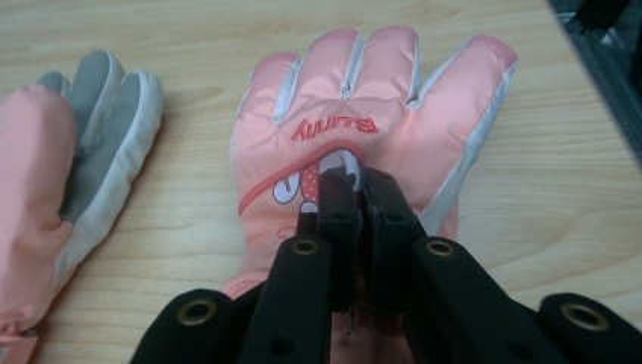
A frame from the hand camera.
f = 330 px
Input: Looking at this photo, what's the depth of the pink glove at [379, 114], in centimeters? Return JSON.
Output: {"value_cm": 13.0}
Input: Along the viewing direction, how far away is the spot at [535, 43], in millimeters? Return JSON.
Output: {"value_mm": 208}
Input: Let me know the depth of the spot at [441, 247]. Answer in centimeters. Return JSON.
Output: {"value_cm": 7.4}
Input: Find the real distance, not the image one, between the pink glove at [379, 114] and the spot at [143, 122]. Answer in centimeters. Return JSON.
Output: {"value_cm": 12.6}
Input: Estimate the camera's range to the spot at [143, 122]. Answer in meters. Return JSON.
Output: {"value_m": 0.174}
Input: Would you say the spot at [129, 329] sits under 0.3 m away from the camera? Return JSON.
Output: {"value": true}
